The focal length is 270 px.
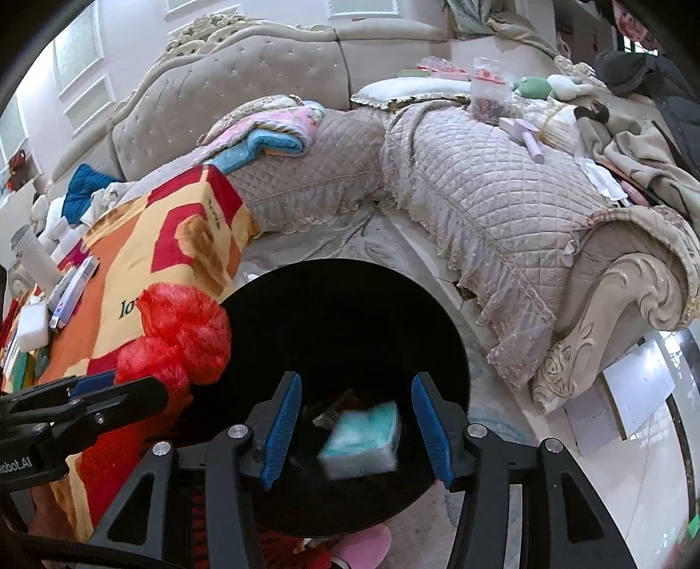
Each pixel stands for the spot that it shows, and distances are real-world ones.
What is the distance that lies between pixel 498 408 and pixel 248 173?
42.22 inches

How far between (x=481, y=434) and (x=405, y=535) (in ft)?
1.778

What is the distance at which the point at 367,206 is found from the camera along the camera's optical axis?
1.117m

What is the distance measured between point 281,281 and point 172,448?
0.564 ft

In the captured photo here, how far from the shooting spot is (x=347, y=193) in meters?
1.024

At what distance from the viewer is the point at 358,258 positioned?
0.923 metres

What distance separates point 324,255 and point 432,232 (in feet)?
1.278

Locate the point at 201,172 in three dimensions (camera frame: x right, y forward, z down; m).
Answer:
(-0.294, 0.414, -0.269)

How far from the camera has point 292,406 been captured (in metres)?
0.100

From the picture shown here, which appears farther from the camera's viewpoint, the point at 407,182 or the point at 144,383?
the point at 407,182

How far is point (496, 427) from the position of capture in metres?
0.520

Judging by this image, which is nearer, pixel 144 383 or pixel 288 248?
pixel 144 383

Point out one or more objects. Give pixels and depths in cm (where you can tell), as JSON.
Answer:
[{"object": "quilted beige sofa", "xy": [481, 183], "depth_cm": 51.1}, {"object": "white bottle", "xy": [35, 258]}]

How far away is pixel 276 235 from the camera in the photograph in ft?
3.469

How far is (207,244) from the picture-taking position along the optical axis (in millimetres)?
296

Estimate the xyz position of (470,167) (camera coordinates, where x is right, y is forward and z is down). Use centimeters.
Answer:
(28.4, 54.0, -34.6)

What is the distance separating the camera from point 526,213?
41.7 cm

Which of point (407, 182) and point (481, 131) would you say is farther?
point (407, 182)
